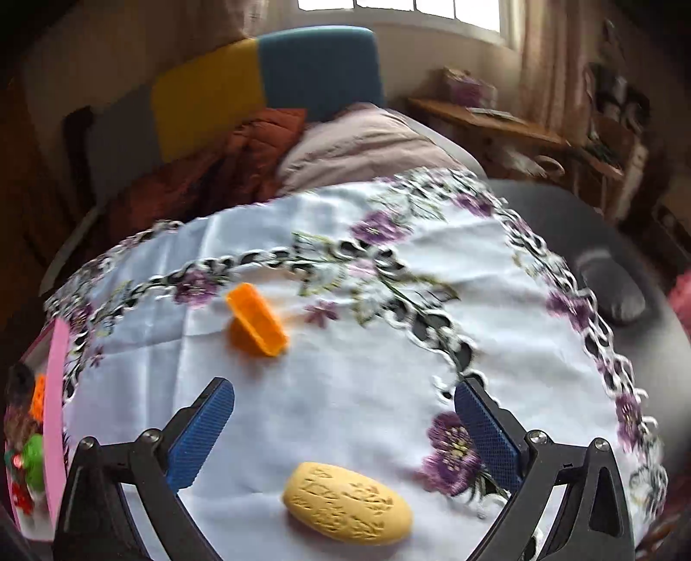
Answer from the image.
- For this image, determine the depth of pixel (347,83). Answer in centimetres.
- 61.1 cm
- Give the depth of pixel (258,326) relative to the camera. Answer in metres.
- 0.195 m
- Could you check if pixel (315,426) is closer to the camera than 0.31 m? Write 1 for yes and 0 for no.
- 1
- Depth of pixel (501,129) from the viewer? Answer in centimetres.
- 55.4 cm
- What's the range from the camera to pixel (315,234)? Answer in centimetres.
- 28.7 cm
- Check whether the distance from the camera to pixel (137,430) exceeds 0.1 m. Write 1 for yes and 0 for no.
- 1
